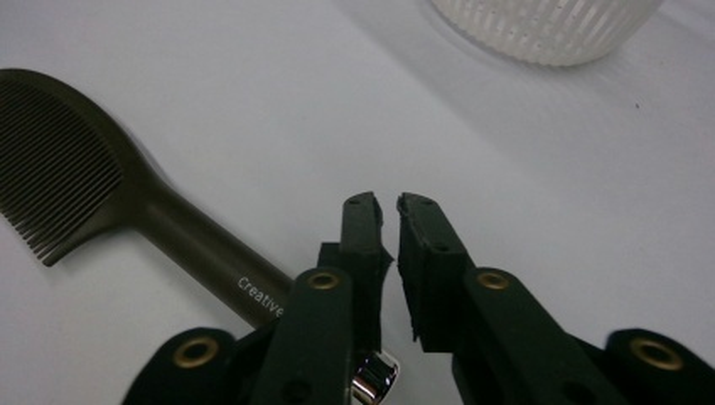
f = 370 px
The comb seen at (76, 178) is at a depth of 0.138 m.
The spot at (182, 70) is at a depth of 0.180 m.
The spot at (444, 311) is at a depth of 0.072 m.
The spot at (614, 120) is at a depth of 0.183 m.
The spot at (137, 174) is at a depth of 0.137 m.
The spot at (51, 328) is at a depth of 0.120 m.
